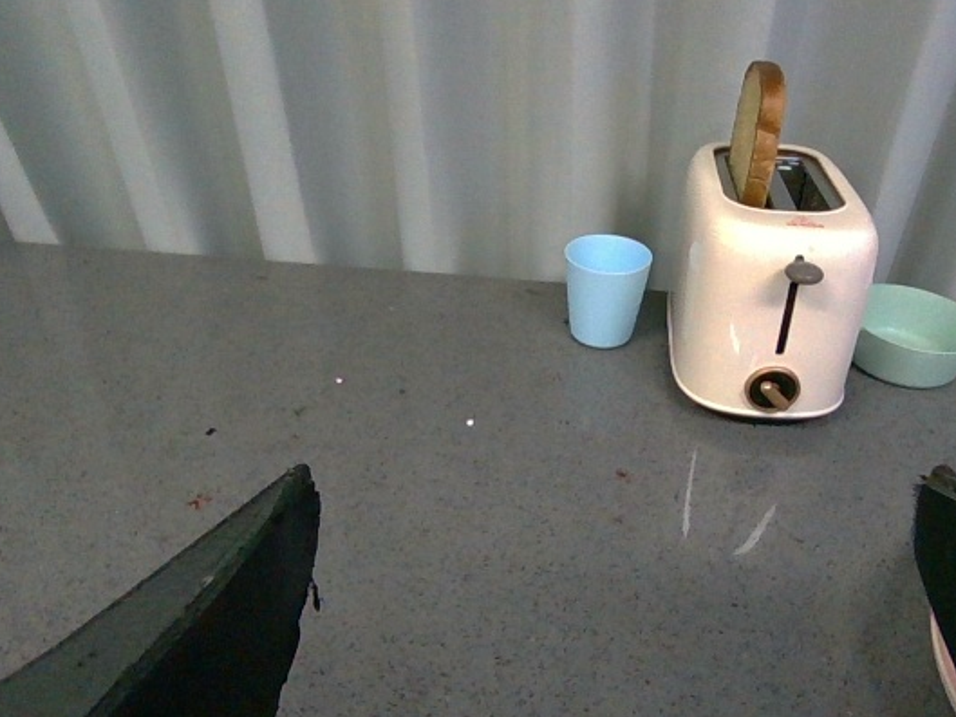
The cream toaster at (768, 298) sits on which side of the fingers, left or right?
right
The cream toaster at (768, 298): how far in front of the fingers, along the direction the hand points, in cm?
36.7
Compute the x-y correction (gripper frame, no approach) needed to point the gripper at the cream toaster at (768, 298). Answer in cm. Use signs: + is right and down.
14.3, 15.4
